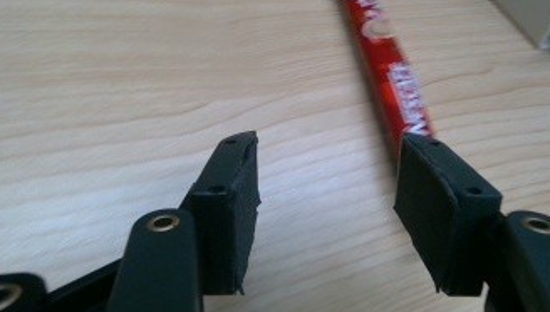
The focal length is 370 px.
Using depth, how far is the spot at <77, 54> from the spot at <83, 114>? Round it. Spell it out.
three centimetres

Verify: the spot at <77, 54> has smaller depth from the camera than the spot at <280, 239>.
no

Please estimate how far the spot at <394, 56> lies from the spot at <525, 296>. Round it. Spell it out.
thirteen centimetres

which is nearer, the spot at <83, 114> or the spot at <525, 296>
the spot at <525, 296>

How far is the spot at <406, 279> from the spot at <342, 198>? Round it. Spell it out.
four centimetres

